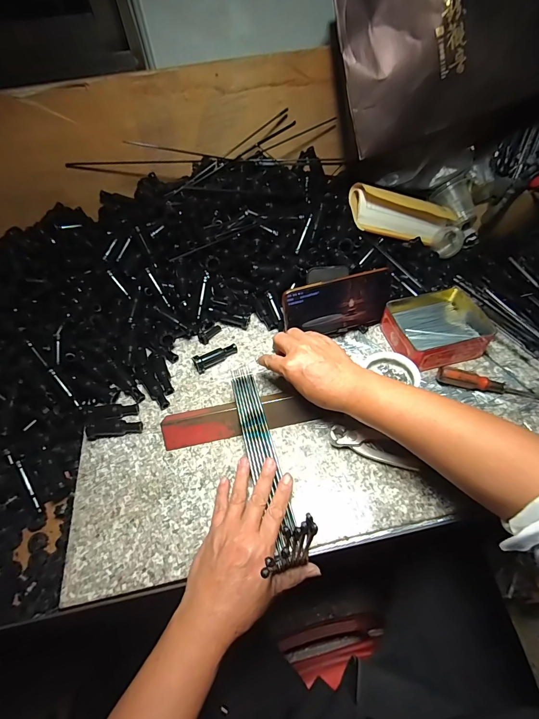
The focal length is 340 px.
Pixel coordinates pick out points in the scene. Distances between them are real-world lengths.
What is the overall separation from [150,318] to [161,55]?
42.8 cm

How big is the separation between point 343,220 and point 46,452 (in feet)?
1.809

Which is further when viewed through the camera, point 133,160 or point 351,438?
point 133,160

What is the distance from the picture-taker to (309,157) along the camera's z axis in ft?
2.068

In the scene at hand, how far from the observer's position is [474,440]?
0.970 ft

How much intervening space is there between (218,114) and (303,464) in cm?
56.3

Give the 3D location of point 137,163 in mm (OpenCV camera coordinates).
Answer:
(-225, -334, 580)

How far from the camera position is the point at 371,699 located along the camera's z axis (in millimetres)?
276

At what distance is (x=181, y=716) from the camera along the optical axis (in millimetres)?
257

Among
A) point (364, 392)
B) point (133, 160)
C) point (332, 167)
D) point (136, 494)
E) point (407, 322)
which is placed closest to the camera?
point (364, 392)

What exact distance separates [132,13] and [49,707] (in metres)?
1.538

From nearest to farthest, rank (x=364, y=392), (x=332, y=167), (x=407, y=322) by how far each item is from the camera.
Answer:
(x=364, y=392) → (x=407, y=322) → (x=332, y=167)

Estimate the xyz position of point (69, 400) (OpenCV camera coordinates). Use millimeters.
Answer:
(-270, 56, 460)

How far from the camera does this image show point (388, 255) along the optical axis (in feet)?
1.742

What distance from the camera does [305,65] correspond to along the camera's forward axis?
0.540 metres

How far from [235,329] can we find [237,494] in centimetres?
26.5

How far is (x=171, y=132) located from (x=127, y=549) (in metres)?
0.613

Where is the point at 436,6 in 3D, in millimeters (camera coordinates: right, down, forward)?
(219, -464, 448)

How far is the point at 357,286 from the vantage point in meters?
0.489

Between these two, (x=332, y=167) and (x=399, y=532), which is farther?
(x=332, y=167)

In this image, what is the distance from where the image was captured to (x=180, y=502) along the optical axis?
38.8cm

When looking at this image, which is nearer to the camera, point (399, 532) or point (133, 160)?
point (399, 532)

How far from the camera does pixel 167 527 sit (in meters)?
0.372
